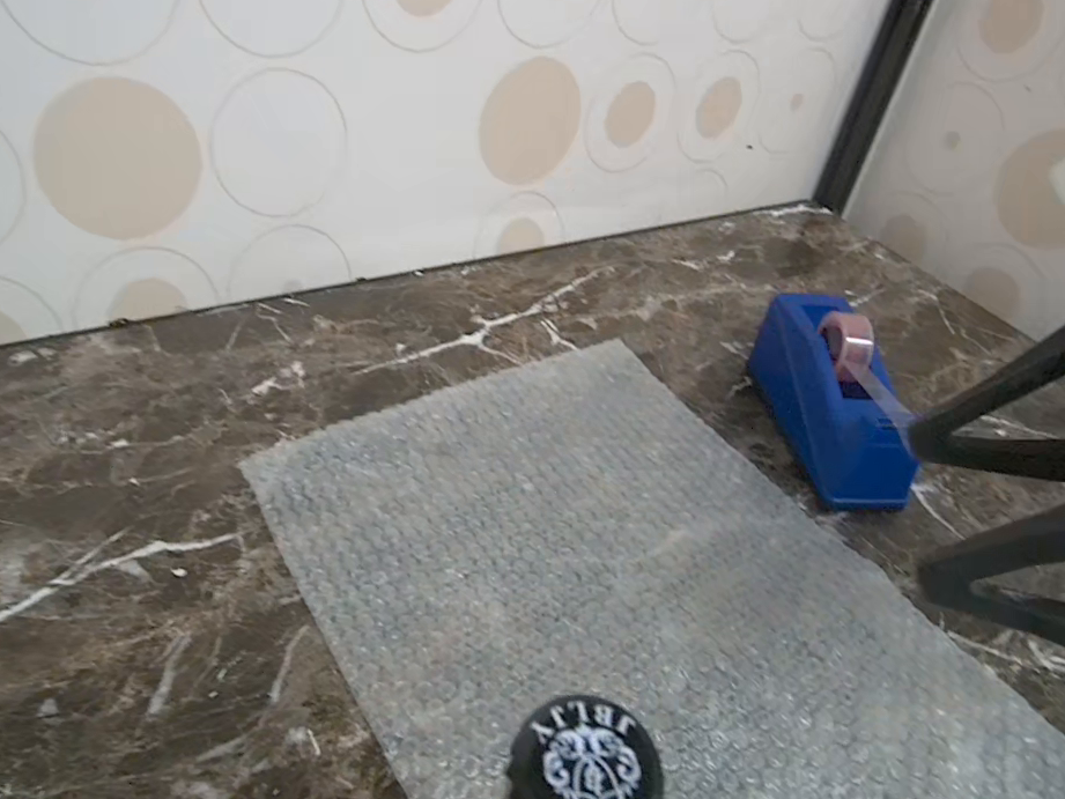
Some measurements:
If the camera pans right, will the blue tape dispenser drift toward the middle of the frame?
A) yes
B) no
A)
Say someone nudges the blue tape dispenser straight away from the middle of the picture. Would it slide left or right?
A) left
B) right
B)
